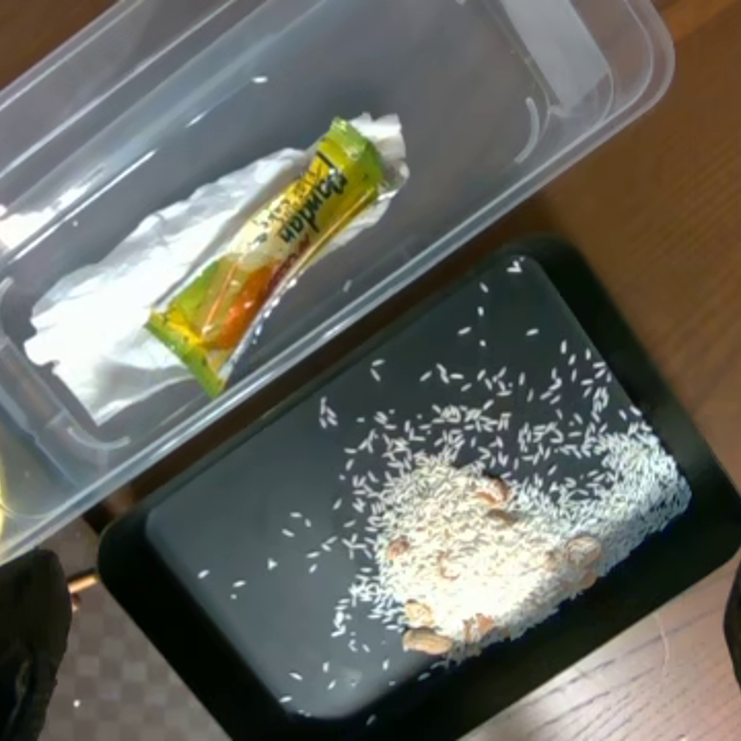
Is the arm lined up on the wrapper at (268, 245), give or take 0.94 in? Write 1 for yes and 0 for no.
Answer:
0
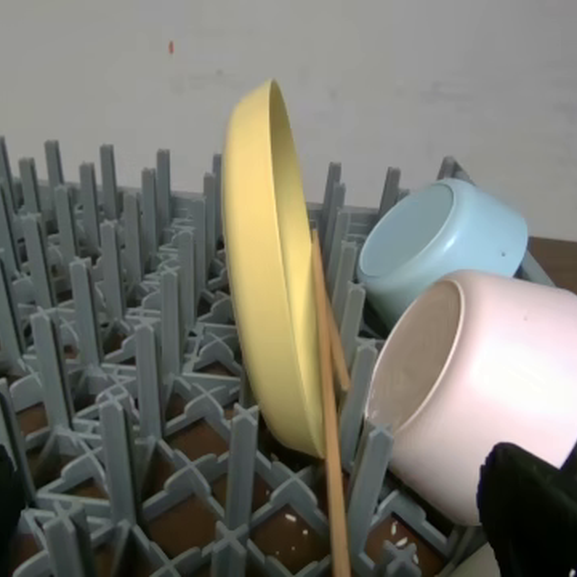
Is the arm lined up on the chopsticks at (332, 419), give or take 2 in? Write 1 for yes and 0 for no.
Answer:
0
